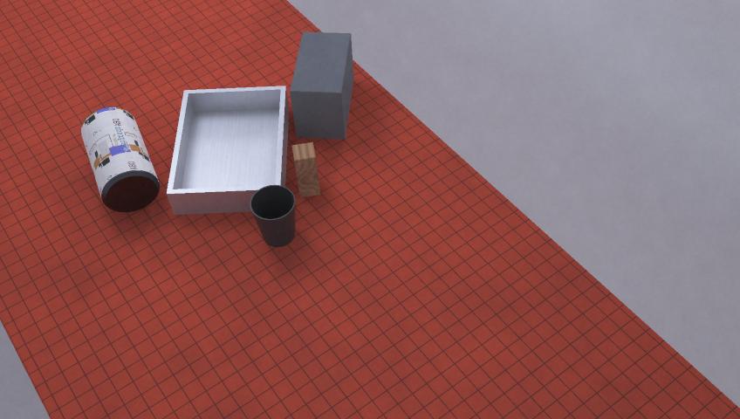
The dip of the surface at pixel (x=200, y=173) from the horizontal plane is 0°.
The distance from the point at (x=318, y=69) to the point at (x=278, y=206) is 18.2 cm.
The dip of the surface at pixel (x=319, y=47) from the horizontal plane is 0°.
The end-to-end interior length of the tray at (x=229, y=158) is 15.9 cm.
